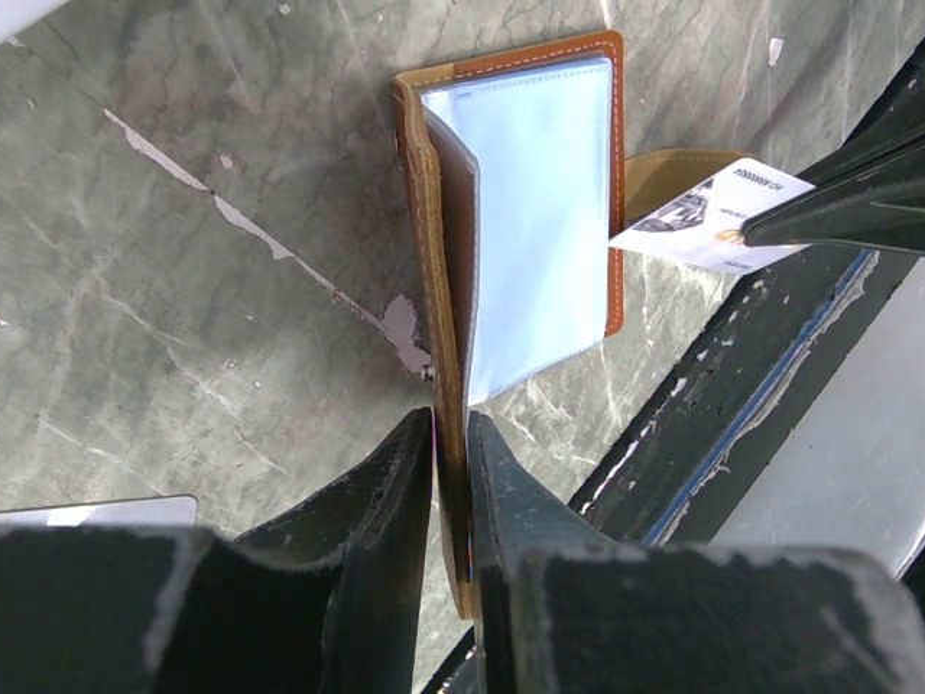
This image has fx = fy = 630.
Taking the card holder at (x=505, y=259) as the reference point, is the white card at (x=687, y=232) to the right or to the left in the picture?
right

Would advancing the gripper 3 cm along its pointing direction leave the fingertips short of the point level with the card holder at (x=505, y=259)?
yes

